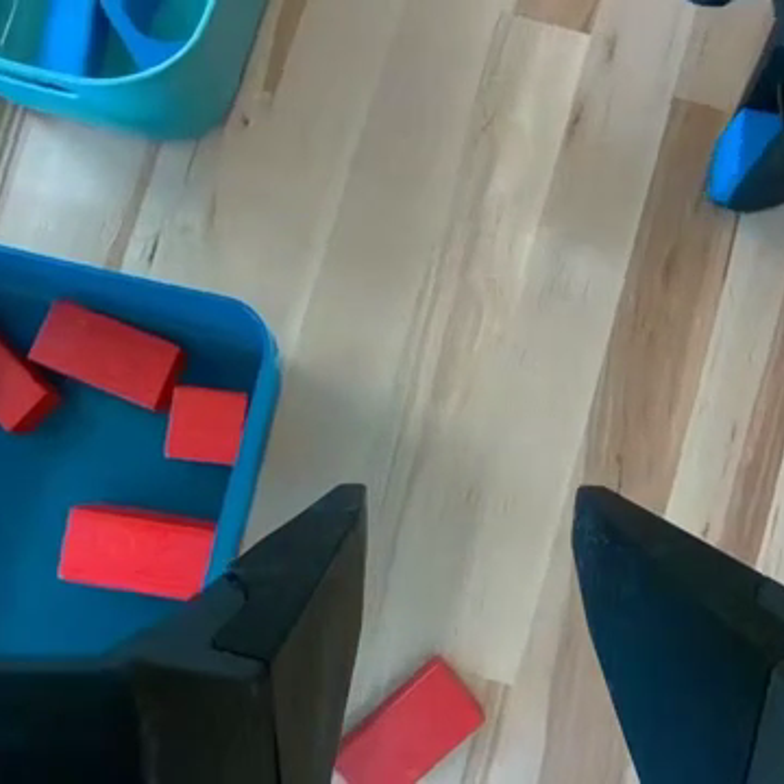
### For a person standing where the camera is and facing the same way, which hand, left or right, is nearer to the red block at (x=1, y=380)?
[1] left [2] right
[1]

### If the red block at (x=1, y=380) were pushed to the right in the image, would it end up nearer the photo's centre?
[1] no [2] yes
[2]

